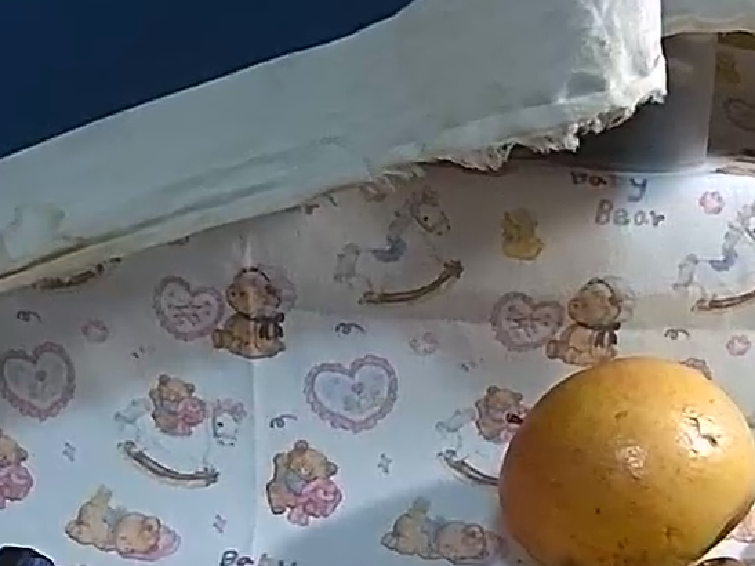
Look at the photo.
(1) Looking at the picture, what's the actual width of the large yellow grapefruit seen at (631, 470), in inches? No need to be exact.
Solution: 3in
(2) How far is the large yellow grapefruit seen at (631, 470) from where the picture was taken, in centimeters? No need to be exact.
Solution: 25cm
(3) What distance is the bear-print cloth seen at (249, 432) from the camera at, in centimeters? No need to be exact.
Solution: 34cm
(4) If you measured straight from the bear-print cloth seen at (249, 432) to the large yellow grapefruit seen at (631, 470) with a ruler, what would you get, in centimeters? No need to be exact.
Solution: 16cm
